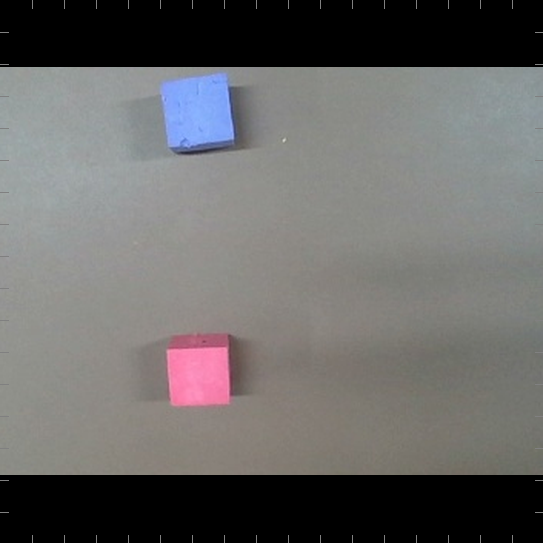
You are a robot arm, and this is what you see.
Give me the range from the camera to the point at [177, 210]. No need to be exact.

62 cm

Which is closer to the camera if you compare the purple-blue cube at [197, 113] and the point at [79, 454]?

The purple-blue cube at [197, 113]

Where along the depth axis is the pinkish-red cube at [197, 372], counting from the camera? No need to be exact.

58 cm

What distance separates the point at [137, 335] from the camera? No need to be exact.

63 cm

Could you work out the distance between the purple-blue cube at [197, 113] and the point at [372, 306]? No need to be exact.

27 cm

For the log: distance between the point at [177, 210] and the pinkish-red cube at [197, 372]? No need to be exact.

17 cm

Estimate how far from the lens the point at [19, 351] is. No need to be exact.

62 cm

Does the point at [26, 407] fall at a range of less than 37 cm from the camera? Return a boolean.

False

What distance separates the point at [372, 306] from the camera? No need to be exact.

64 cm

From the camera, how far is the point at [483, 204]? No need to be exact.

64 cm

